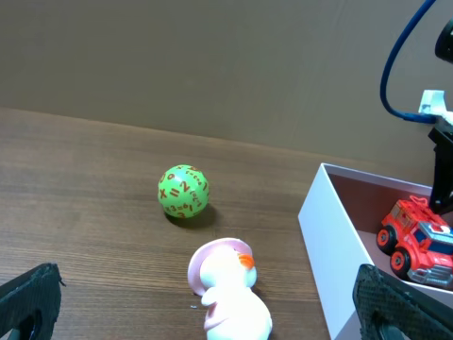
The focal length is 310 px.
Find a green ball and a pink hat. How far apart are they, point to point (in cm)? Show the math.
Green ball: at (182, 183), depth ≈ 35.3 cm
Pink hat: at (234, 244), depth ≈ 29.5 cm
Gap in the image plane ≈ 7.8 cm
Depth gap = 35.3 - 29.5 = 5.8 cm
Total distance = √(gap in the image plane² + depth gap²) = √(7.8² + 5.8²) = 9.7 cm
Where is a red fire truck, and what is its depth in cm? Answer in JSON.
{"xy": [417, 237], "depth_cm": 35.4}
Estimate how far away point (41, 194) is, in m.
0.371
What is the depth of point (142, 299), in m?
0.276
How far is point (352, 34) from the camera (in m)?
0.542
